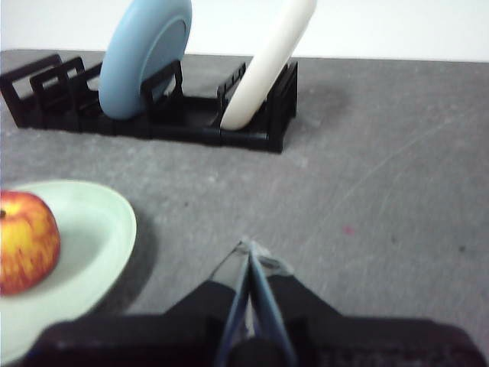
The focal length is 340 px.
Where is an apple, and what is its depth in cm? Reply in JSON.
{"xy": [26, 241], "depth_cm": 23.9}
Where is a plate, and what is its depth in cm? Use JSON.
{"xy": [92, 238], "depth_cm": 31.4}
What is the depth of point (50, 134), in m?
0.488
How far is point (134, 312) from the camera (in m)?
0.251
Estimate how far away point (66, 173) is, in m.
0.405
